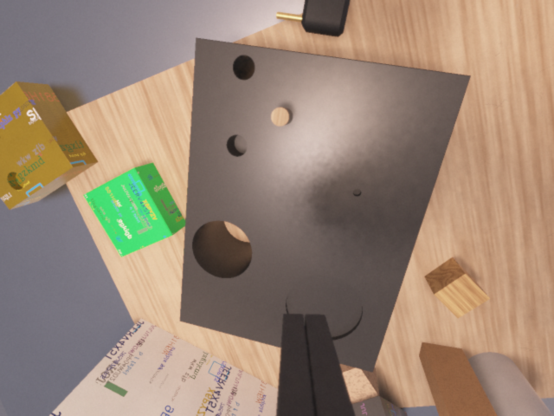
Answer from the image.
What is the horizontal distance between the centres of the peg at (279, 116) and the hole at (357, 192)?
~62 millimeters
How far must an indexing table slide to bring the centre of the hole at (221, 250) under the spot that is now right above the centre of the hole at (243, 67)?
~118 millimeters
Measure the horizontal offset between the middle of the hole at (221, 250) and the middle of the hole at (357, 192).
~100 millimeters
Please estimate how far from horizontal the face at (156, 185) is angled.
~90°
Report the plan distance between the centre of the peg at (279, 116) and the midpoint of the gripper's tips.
~78 millimeters
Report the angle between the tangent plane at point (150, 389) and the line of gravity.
~0°
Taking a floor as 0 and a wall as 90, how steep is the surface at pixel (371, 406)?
~61°
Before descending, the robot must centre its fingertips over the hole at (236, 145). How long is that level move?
~77 millimeters
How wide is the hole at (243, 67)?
~13 millimeters
